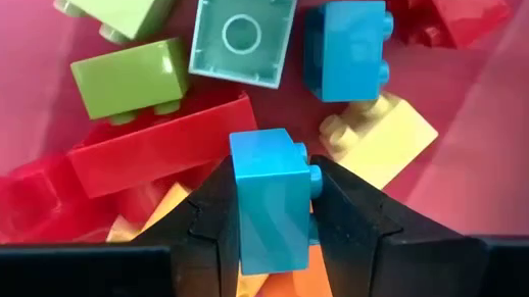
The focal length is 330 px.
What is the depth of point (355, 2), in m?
0.101
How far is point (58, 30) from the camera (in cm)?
12.3
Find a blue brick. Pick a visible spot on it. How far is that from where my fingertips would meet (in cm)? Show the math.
Where the fingertips would meet: pixel (283, 174), depth ≈ 10.9 cm
Blue brick: pixel (271, 195), depth ≈ 8.3 cm
Forward = object depth − fingertip depth = 8.3 − 10.9 = -2.6 cm
Right of the fingertips ≈ -0.6 cm
Down from the fingertips ≈ 0.1 cm
Distance = √(forward² + right² + down²) = √((-2.6)² + (-0.6)² + 0.1²) = 2.7 cm
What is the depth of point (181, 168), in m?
0.111
